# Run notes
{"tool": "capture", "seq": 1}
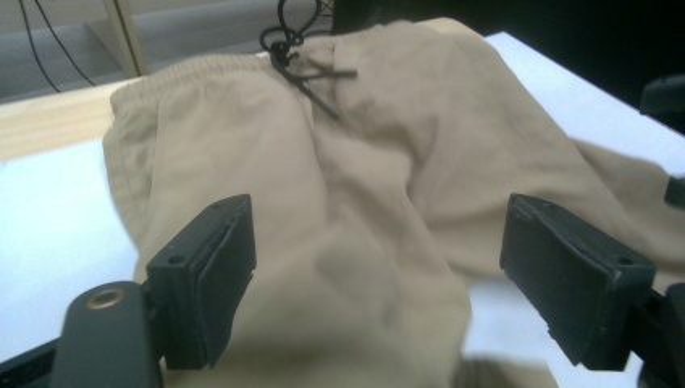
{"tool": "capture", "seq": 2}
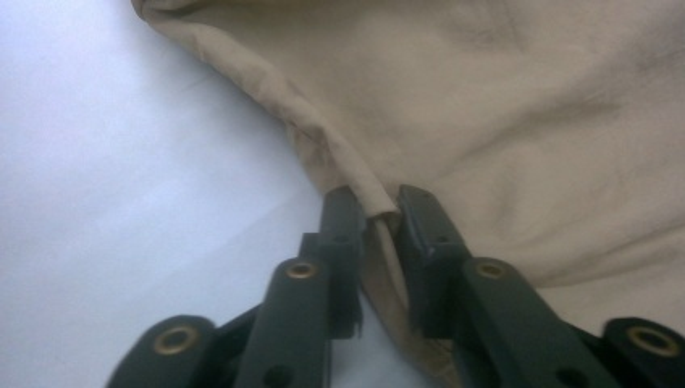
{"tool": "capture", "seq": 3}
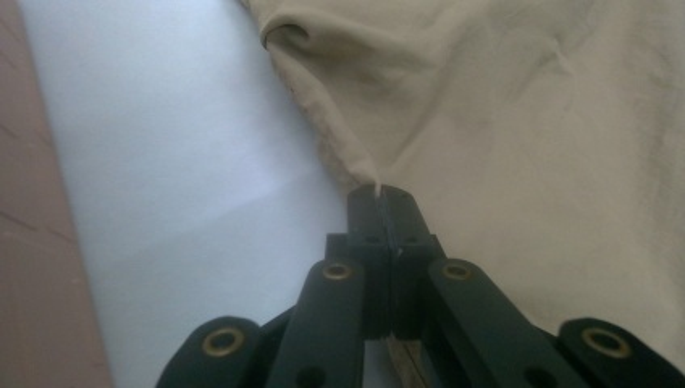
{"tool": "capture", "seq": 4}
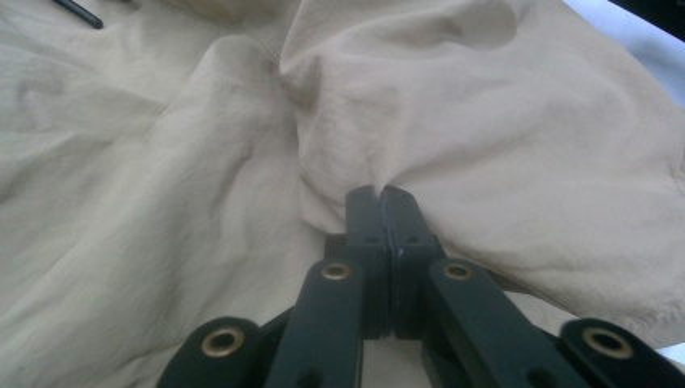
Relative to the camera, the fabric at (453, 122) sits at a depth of 5.6 inches.
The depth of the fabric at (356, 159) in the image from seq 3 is 4.6 inches.
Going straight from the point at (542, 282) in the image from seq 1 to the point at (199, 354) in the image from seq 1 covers 3.0 inches.
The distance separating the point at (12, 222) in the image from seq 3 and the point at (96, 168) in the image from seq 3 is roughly 2.1 inches.
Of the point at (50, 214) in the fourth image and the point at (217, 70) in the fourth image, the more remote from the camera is the point at (217, 70) in the fourth image.
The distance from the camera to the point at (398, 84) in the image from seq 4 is 5.5 inches.
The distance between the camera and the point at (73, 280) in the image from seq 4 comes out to 4.1 inches.
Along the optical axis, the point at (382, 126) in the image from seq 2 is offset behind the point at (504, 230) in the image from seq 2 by 0.8 inches.
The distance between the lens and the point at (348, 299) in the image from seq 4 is 2.5 inches.
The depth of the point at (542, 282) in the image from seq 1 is 3.2 inches.
